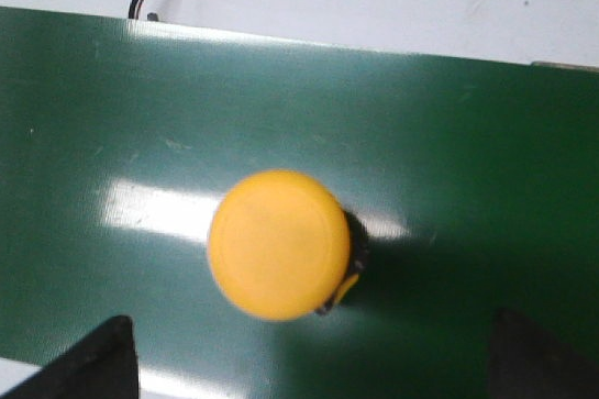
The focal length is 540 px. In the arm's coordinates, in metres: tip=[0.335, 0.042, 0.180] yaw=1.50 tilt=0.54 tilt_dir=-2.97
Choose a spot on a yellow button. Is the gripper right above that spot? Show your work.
Yellow button: at (278, 246)
Spot straight below the gripper: (357, 329)
Gap right in the picture ≈ -0.011 m
Gap up in the picture ≈ 0.023 m
Picture right, in the arm's axes = (cos(yaw), sin(yaw)) = (cos(1.50), sin(1.50)) = (0.071, 0.997)
Picture up, in the arm's axes = (-sin(yaw), cos(yaw)) = (-0.997, 0.071)
Move = gap right × picture right + gap up × picture up = -0.011 × (0.071, 0.997) + 0.023 × (-0.997, 0.071) = (-0.024, -0.009) m
Target = tip + move = (0.335, 0.042) + (-0.024, -0.009) = (0.311, 0.033) m
Distance to move = √((-0.024)² + (-0.009)²) = 0.026 m
Lined up (within 0.02 m)? 0.026 ≥ 0.02, so no
